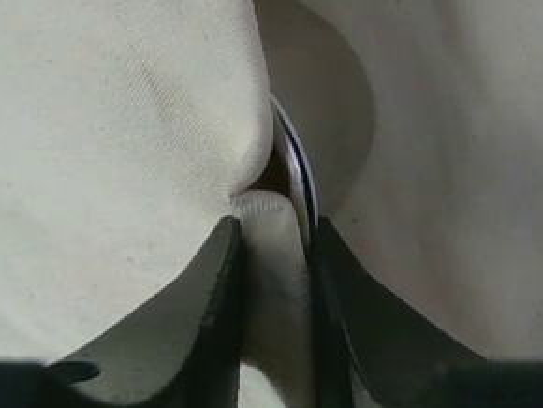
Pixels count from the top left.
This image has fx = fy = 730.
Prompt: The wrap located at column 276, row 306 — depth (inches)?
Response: The camera is separated from the wrap located at column 276, row 306 by 5.3 in.

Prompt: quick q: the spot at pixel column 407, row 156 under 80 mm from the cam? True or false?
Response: false

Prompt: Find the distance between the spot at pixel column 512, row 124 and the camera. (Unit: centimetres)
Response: In camera coordinates, the spot at pixel column 512, row 124 has a depth of 13.9 cm.

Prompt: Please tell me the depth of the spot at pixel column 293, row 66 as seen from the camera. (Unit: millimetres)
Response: The spot at pixel column 293, row 66 appears at a camera distance of 160 mm.

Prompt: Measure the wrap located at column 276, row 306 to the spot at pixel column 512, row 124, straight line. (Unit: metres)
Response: The Euclidean distance from the wrap located at column 276, row 306 to the spot at pixel column 512, row 124 measures 0.057 m.

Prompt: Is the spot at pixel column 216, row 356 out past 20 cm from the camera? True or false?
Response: false

